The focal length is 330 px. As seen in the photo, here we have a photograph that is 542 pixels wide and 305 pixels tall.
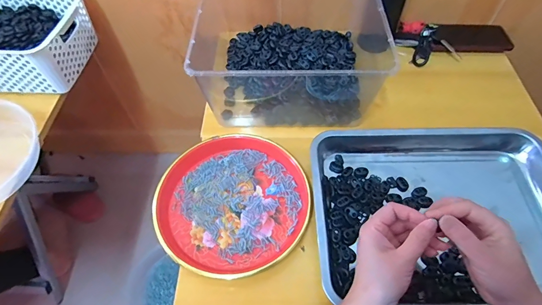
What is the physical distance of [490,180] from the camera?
55.5cm

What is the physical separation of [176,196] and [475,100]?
2.143ft

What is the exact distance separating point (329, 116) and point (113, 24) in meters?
0.555

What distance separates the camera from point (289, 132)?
0.578 meters

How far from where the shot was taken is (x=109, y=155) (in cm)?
113.5

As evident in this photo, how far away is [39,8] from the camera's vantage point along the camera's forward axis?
0.719m

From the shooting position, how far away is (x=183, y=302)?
0.422 m

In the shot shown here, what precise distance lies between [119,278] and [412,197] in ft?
2.590

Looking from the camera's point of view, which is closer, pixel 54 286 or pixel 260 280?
pixel 260 280

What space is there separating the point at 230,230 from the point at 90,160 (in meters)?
0.879

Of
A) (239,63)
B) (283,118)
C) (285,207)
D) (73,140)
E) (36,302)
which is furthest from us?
(73,140)

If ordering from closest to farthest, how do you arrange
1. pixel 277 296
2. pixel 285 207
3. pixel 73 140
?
1. pixel 277 296
2. pixel 285 207
3. pixel 73 140

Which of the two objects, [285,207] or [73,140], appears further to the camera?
[73,140]

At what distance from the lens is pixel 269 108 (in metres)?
0.586

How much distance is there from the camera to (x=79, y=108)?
40.72 inches

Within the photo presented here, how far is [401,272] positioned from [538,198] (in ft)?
1.189

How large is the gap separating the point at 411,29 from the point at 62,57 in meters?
0.718

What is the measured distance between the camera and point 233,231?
47.1 centimetres

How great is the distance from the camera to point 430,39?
2.300 ft

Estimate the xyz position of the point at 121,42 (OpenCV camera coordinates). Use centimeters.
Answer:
(-36.1, -26.6, 79.5)

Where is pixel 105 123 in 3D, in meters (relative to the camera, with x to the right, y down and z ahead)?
(-0.534, -0.095, 1.066)

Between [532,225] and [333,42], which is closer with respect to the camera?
[532,225]

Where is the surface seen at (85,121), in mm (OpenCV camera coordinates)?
(-600, -101, 1064)
